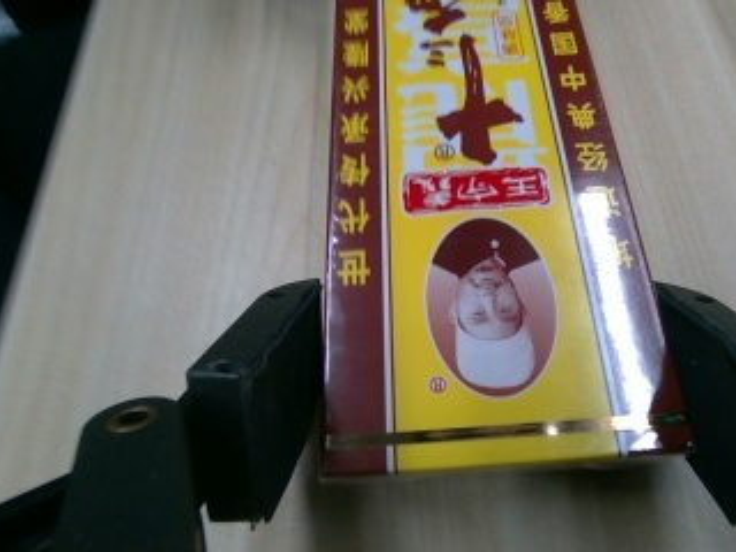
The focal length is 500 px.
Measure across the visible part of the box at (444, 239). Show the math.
Physical span ≈ 5.2 cm
Edges: (330, 239), (638, 239)
Span in the image = 638 − 330 = 308 px
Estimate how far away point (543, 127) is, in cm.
9.2
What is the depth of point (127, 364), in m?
0.107
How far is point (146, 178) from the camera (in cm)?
12.8
